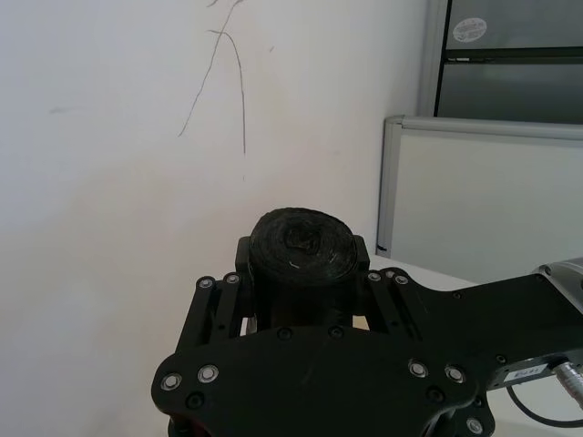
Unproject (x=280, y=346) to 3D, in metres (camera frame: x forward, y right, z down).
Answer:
(0.118, -0.003, 0.042)

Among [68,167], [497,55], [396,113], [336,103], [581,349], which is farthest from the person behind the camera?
[497,55]

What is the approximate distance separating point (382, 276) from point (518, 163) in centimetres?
59.0

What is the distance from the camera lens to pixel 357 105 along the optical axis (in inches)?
21.47

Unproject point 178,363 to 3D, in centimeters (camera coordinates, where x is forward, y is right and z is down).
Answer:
(11.2, -3.5, 4.5)

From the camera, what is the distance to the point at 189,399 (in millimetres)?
103

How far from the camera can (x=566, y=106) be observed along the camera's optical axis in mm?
902

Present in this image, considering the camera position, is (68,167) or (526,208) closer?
(68,167)

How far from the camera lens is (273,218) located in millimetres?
177

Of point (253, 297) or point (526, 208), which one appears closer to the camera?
point (253, 297)

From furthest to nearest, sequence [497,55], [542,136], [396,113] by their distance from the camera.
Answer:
[497,55] > [396,113] > [542,136]

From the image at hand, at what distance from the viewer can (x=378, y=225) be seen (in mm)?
801

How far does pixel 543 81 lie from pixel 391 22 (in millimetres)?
563

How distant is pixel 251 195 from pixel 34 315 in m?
0.207

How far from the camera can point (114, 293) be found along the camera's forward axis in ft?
0.856

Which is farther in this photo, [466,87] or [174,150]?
[466,87]

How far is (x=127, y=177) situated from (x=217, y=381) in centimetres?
17.7

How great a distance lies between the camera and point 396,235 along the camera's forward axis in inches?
30.22

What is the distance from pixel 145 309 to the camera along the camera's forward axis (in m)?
0.290

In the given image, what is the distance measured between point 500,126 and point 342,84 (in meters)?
0.311

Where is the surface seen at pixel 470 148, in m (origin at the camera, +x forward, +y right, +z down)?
(0.639, 0.322, -0.127)

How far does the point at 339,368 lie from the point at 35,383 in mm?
213

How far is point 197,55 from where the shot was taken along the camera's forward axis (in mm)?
255
